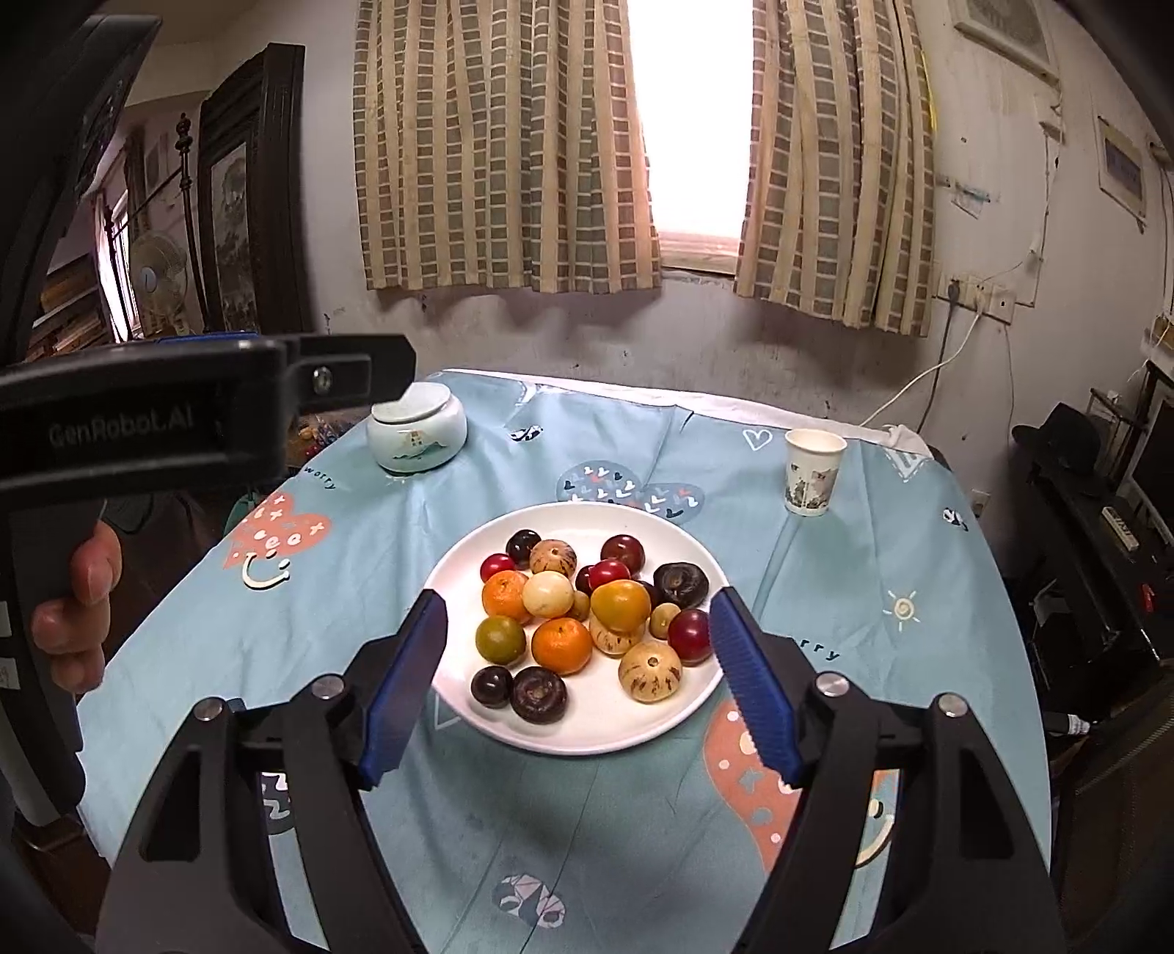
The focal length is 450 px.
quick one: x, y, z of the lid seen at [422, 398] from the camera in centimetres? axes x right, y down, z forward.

[-20.5, -10.3, 54.9]

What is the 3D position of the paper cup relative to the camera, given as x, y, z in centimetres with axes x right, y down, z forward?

[24.1, -2.8, 42.6]

